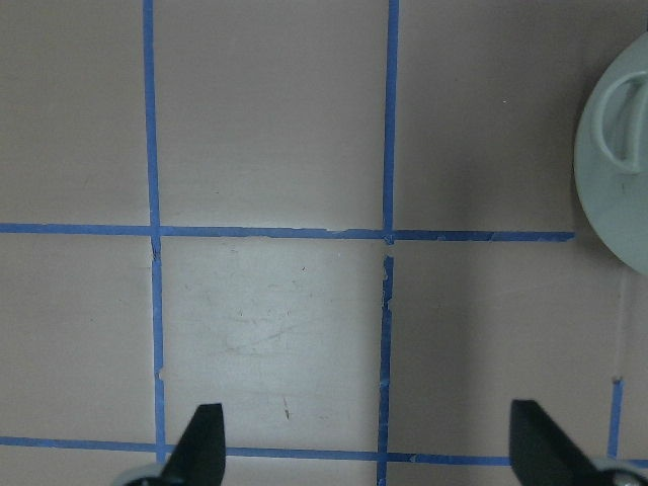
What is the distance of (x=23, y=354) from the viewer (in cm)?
50.9

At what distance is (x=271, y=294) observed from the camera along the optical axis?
48.8 centimetres

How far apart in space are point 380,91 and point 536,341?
0.982ft

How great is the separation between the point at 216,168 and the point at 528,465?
1.334ft

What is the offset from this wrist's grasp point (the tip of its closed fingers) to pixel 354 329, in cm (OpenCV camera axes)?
(1.6, 3.3, 32.8)

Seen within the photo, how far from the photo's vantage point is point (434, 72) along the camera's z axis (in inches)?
17.83

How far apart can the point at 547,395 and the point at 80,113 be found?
56.1cm

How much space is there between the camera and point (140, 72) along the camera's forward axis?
1.528ft

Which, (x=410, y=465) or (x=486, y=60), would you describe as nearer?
(x=486, y=60)

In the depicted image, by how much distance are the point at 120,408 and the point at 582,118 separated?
0.552 metres

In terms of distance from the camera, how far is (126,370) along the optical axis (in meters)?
0.506

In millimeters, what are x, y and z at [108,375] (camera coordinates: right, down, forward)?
(-238, 145, 508)

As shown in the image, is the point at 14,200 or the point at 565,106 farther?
the point at 14,200

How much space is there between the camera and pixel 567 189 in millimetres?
461

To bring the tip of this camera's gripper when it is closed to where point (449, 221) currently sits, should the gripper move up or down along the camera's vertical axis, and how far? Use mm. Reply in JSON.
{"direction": "up", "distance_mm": 79}

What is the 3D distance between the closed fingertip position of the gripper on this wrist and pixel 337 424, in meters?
0.369

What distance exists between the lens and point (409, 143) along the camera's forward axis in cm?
46.3

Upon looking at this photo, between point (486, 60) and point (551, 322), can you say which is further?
point (551, 322)

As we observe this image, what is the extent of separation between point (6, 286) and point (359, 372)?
15.31 inches

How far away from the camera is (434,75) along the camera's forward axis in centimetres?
45.3

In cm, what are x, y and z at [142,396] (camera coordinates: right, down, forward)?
(-20.3, 16.8, 50.9)

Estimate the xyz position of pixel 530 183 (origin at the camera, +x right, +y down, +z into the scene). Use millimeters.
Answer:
(199, -58, 462)

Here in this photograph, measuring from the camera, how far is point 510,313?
0.479 m

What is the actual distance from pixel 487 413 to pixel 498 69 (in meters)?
0.350

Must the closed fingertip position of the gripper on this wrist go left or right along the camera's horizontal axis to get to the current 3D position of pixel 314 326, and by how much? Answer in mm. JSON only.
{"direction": "left", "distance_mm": 27}
